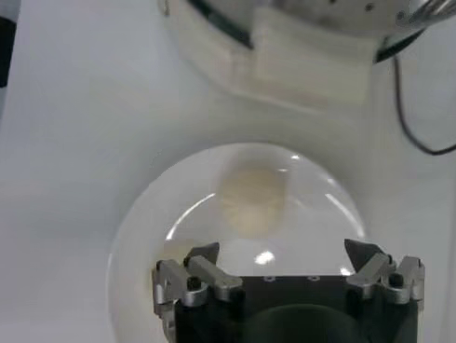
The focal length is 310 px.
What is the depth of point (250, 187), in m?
0.376
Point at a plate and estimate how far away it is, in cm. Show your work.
Position in the image: (178, 219)
Edge pixels: (107, 275), (341, 187)
Span in the image = √((341 − 107)² + (275 − 187)²) = 250 px
True span ≈ 28.7 cm
Depth = focal length × true span / span in the image = 310 × 28.7 / 250 = 35.6 cm
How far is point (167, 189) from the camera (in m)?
0.343
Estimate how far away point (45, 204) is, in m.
0.328
